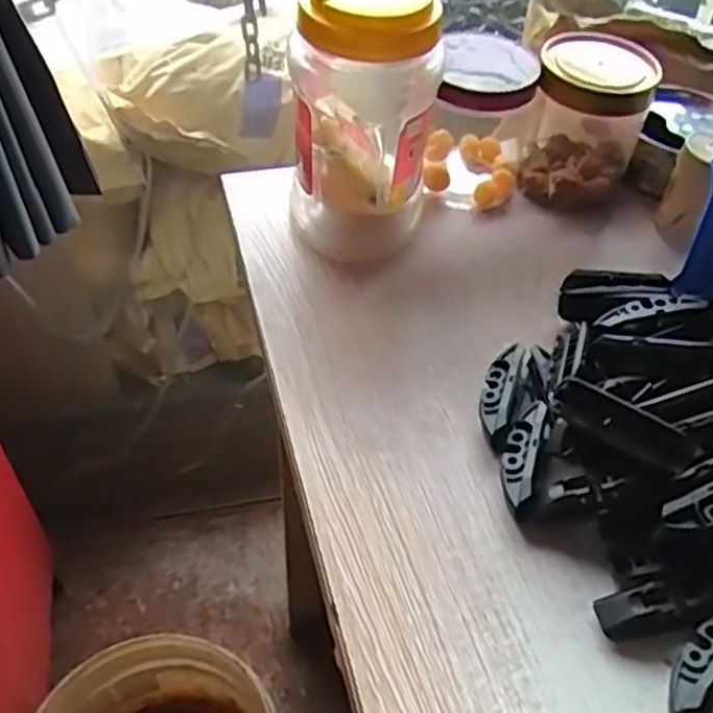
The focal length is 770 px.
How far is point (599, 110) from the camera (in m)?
0.552
